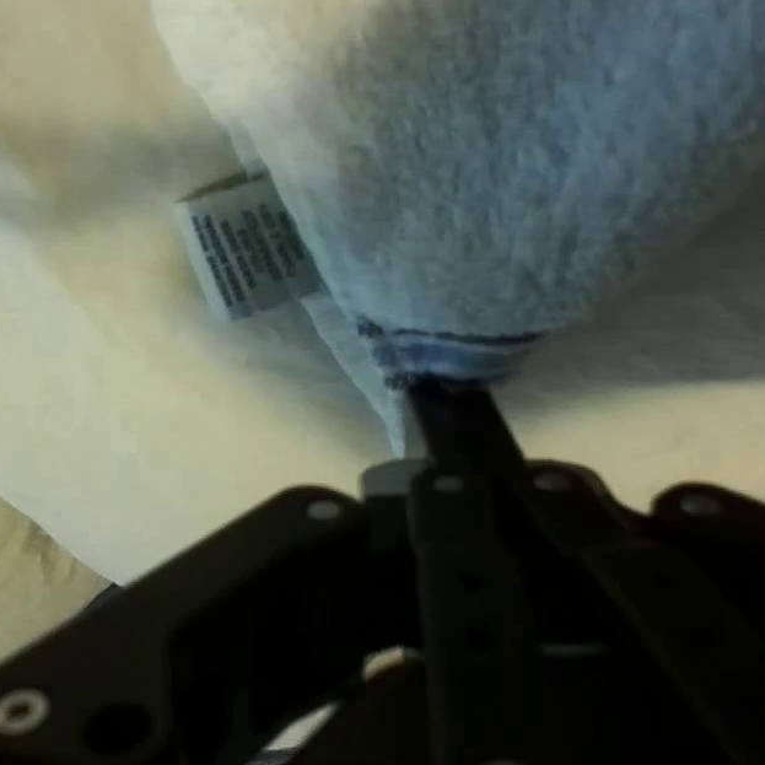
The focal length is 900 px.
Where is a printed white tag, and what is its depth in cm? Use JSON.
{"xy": [248, 246], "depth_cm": 16.7}
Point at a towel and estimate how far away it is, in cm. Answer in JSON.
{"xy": [544, 163], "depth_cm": 13.3}
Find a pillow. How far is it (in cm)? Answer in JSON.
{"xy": [17, 287], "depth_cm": 21.1}
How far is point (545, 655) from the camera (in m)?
0.089
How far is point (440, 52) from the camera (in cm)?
12.7
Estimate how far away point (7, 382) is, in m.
0.251
